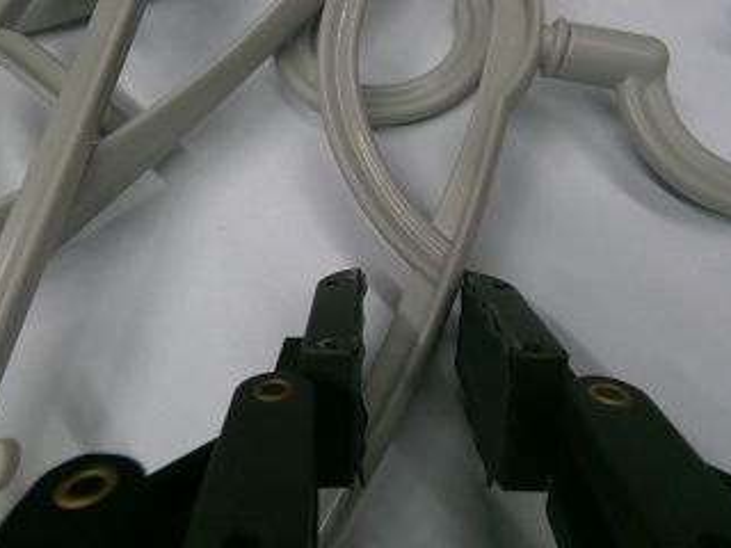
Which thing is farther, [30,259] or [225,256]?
[225,256]

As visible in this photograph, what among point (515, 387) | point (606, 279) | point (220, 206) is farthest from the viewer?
point (220, 206)

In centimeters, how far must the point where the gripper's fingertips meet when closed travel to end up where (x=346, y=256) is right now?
2.0

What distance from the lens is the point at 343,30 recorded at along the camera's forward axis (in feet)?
0.387

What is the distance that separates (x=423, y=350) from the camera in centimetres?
9.5

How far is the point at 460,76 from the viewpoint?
134mm

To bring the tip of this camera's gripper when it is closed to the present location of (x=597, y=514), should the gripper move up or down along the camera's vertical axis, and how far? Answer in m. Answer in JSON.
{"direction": "down", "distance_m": 0.021}

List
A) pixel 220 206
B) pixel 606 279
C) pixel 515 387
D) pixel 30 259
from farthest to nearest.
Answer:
pixel 220 206 > pixel 606 279 > pixel 30 259 > pixel 515 387

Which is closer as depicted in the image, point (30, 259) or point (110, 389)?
point (30, 259)

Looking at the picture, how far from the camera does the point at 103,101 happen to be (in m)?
0.096

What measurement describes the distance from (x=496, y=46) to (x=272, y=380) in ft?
0.313

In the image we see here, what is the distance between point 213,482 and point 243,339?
0.070m

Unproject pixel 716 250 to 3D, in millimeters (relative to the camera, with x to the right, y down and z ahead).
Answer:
(79, -5, 111)

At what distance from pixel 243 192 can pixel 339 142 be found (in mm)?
35

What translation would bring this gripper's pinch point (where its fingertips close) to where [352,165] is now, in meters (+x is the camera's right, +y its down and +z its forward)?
(-0.011, -0.031, 0.001)

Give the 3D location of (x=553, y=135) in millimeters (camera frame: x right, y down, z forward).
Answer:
(48, -36, 128)

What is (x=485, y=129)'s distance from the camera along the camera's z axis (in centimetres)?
11.3

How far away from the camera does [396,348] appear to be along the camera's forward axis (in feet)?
0.315

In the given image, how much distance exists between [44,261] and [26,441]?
57 mm

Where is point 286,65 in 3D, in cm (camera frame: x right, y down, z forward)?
(-2.2, -6.0, 14.1)

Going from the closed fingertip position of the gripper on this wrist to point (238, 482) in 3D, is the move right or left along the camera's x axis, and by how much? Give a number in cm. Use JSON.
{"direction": "left", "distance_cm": 2.1}

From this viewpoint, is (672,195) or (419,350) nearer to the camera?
(419,350)

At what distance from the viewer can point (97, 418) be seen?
0.385ft

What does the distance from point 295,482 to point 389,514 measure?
0.059 meters

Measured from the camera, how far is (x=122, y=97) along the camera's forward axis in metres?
0.153

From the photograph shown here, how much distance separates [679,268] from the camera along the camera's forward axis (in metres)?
0.111

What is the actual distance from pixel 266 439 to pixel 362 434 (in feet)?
0.080
